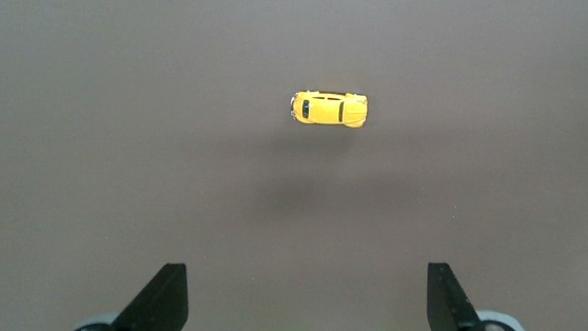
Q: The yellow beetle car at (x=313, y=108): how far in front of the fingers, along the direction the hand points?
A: Around 41.0 cm to go.
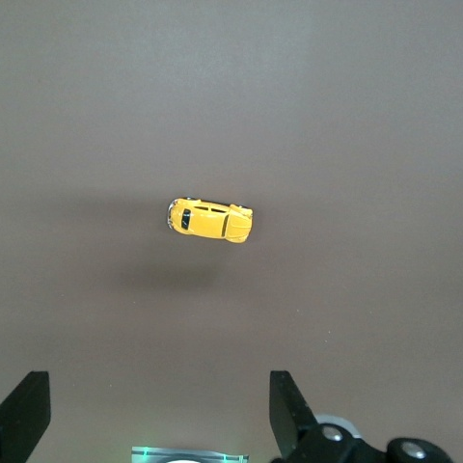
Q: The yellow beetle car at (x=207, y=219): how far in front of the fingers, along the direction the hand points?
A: Around 30.5 cm to go.
